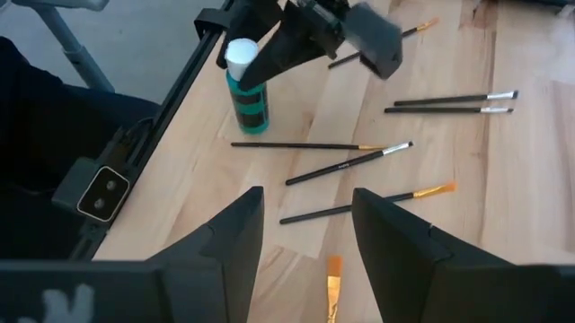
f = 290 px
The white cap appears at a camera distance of 23.5 cm.
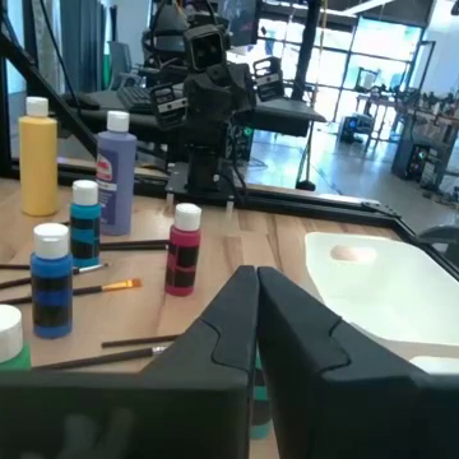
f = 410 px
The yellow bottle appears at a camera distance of 54.5 cm.
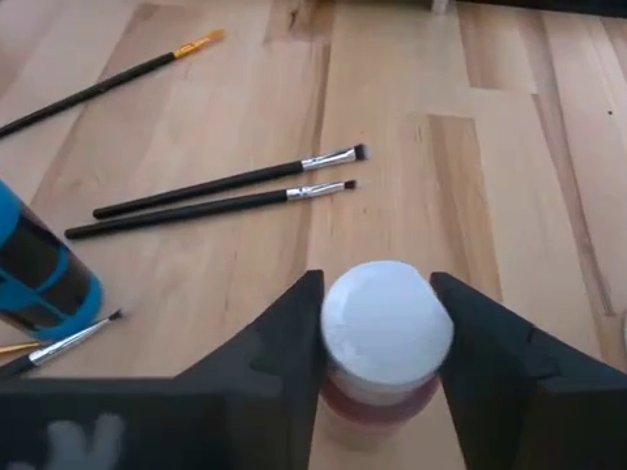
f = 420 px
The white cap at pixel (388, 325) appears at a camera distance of 8.5 cm.
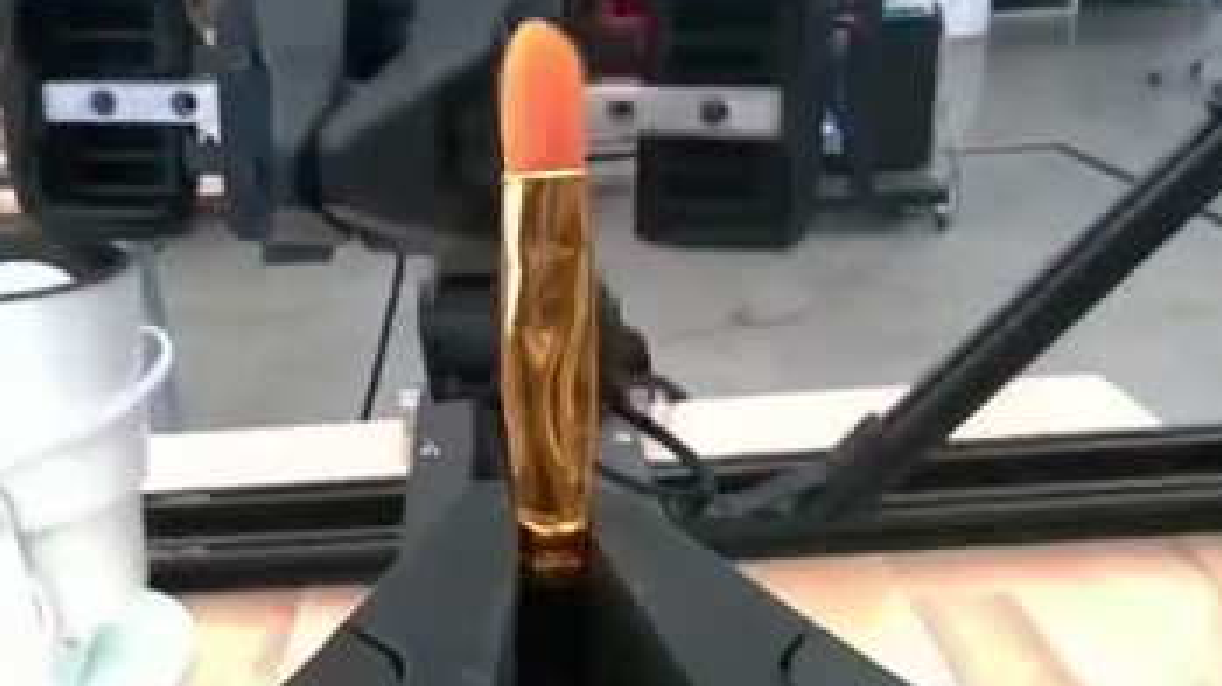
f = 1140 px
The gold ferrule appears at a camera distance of 9.9 cm.
